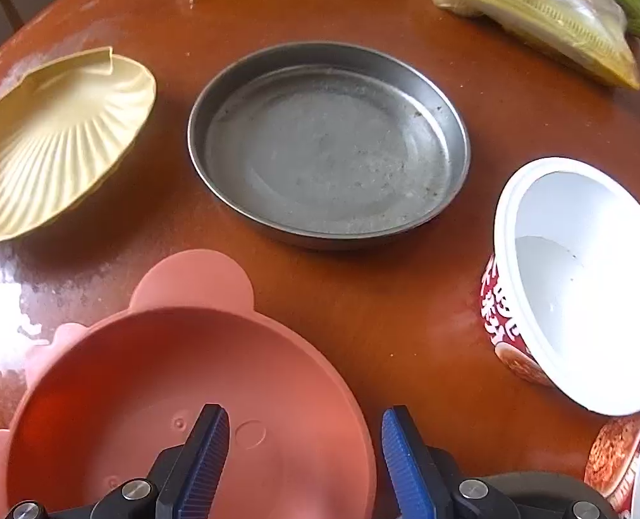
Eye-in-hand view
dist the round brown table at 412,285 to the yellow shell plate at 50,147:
22.0 cm.
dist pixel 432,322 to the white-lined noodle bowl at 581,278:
9.0 cm.
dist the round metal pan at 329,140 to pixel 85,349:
15.4 cm.
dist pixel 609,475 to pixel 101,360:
22.1 cm.
